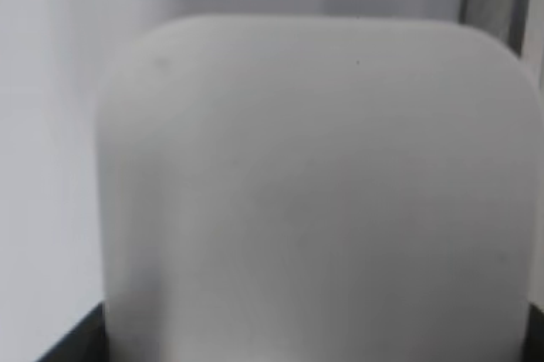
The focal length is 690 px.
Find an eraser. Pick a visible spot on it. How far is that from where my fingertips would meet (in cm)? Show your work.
Where the fingertips would meet: pixel (310, 343), depth ≈ 12.1 cm
Eraser: pixel (318, 264), depth ≈ 9.9 cm
Forward = object depth - fingertip depth = 9.9 - 12.1 = -2.2 cm
Right of the fingertips ≈ 0.1 cm
Down from the fingertips ≈ -1.6 cm
Total distance = sqrt(forward^2 + right^2 + down^2) = sqrt((-2.2)^2 + 0.1^2 + (-1.6)^2) = 2.7 cm
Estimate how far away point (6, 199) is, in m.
0.183
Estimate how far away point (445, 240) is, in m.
0.099
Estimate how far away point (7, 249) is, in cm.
18.8
